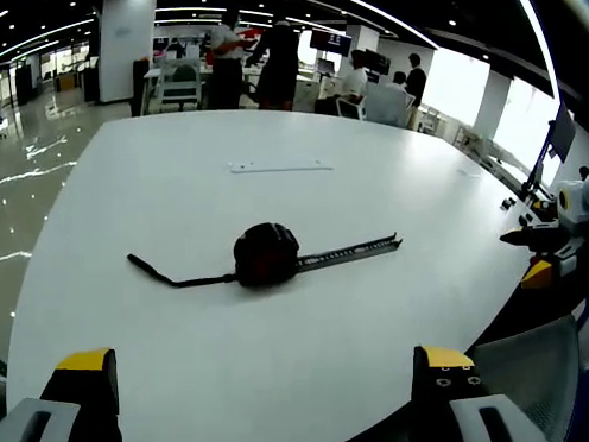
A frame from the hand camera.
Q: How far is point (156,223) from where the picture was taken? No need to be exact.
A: 0.39 m
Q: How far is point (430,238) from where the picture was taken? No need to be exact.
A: 0.53 m
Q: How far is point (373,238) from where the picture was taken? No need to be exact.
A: 0.48 m
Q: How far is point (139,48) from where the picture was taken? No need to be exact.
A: 3.36 m
